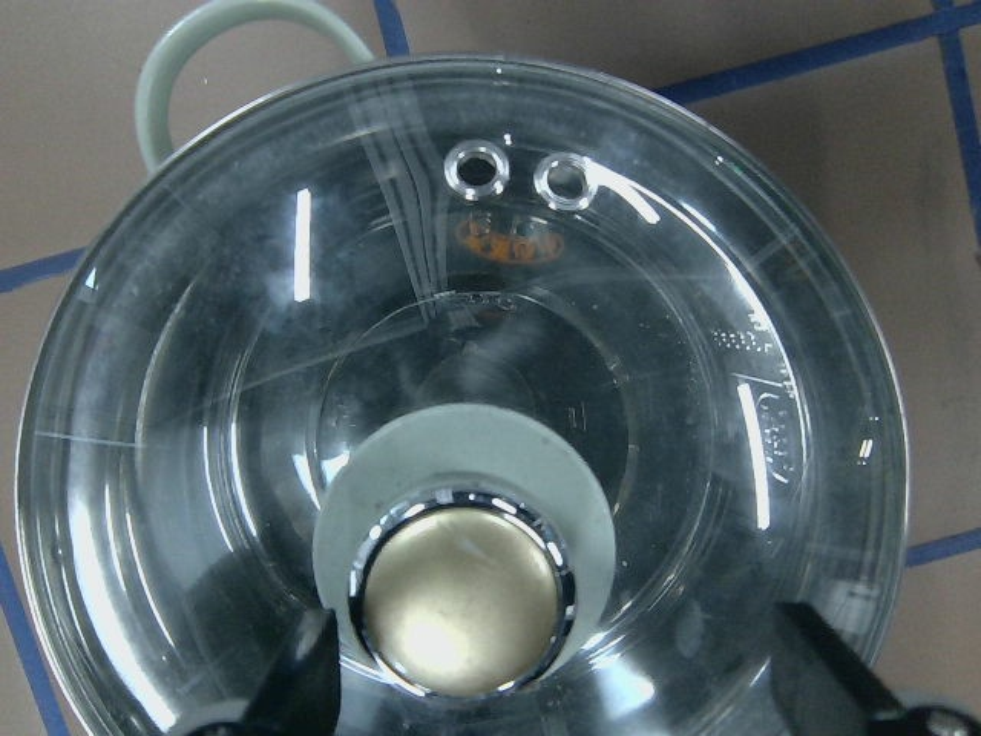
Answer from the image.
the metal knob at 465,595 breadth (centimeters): 3.9
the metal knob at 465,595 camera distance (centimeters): 13.8
